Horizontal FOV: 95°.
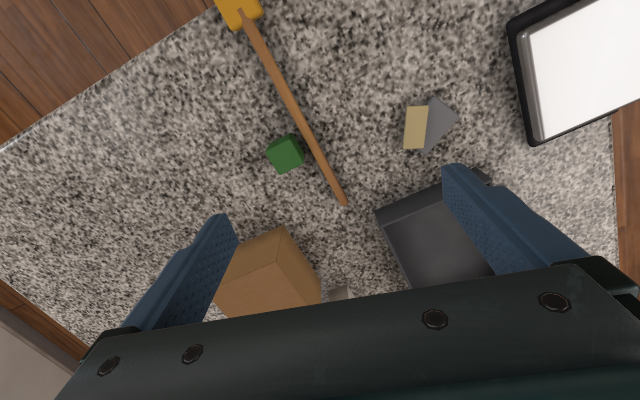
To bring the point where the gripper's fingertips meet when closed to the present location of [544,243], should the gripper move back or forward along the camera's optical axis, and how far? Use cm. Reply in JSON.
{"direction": "back", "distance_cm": 7.2}

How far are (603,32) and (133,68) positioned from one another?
1.894ft

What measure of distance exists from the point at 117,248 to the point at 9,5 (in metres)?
1.33

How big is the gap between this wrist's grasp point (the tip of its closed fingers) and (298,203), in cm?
32.7

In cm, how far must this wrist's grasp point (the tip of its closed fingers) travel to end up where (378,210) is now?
33.6

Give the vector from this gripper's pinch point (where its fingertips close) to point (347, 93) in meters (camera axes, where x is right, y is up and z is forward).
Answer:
(0.032, 0.150, 0.248)

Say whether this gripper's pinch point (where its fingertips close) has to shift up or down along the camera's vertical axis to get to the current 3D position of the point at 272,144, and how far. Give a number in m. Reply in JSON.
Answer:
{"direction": "up", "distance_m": 0.082}

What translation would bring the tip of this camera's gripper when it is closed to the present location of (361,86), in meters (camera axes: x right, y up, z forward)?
(0.050, 0.158, 0.244)

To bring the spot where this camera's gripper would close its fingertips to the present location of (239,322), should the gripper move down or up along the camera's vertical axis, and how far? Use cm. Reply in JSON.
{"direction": "down", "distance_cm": 2.5}

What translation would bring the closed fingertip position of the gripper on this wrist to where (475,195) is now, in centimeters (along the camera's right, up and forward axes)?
(5.3, 0.5, -4.2)

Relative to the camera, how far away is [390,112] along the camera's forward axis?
0.41 metres

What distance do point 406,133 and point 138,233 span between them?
1.527 ft

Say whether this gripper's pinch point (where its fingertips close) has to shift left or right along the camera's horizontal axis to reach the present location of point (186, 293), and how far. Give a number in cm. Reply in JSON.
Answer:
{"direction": "left", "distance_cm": 5.7}

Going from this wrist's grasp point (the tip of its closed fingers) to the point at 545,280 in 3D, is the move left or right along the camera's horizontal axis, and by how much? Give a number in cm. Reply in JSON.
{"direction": "right", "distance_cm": 3.7}

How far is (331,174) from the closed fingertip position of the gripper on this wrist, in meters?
0.29

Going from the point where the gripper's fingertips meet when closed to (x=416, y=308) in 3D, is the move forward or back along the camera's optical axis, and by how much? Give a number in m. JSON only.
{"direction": "back", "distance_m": 0.094}

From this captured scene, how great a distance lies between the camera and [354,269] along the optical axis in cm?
53.9

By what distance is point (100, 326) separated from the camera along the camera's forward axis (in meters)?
0.60

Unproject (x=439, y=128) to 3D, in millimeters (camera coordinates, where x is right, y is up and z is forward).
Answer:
(169, 101, 414)

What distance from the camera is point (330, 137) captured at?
0.43m
